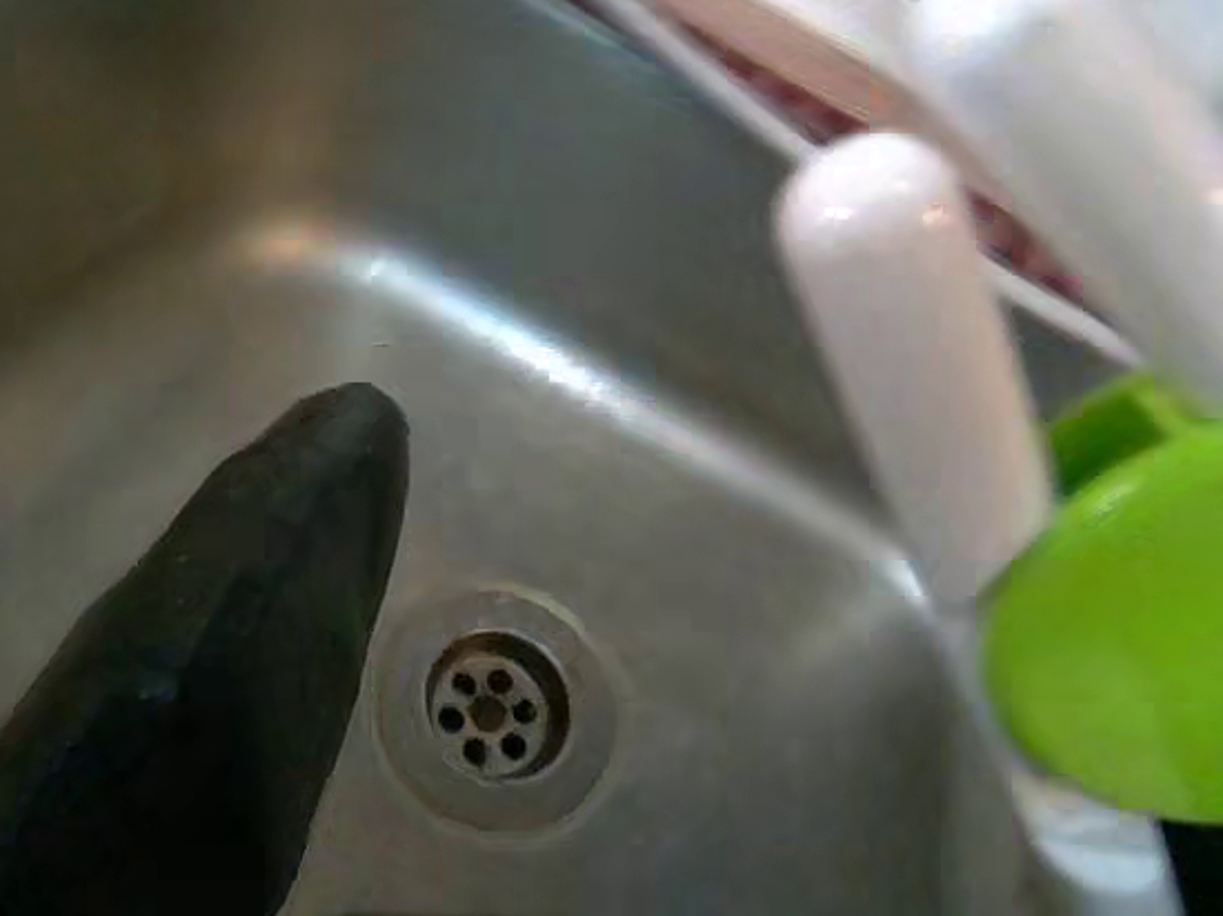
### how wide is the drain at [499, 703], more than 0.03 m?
yes

